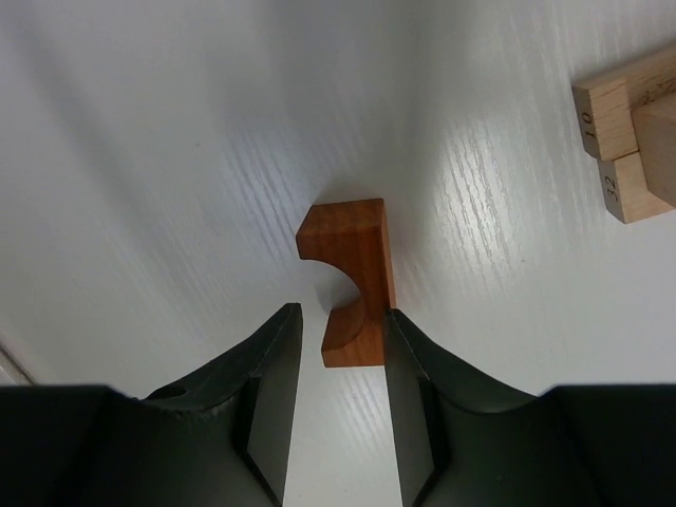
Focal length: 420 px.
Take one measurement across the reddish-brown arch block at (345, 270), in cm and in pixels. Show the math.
Actual size ~ 6.4 cm
Edge pixels: (338, 202), (356, 365)
Size in pixels = sqrt((356 - 338)**2 + (365 - 202)**2) = 164 px
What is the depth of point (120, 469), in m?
0.038
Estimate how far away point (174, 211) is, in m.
0.175
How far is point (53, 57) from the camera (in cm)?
15.1
